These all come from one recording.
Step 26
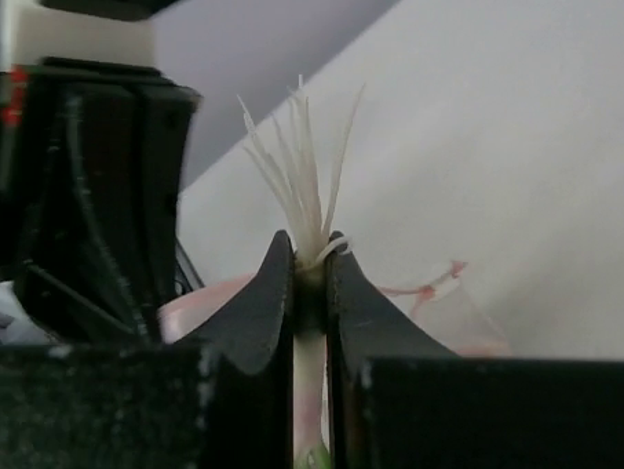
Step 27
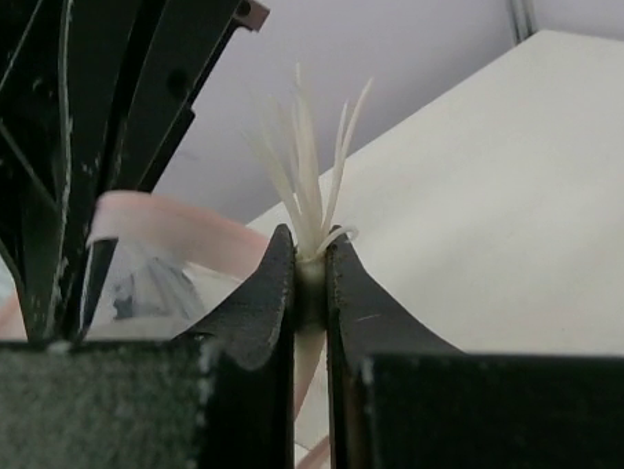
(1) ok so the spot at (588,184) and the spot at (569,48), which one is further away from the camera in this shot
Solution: The spot at (569,48)
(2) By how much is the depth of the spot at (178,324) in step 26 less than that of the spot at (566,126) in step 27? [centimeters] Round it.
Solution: 46 cm
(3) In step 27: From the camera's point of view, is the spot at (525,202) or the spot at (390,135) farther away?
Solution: The spot at (390,135)
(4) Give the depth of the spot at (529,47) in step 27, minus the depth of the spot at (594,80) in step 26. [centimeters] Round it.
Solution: 31 cm
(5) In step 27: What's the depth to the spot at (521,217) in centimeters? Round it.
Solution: 59 cm
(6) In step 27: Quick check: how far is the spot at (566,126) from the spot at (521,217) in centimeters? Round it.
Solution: 18 cm
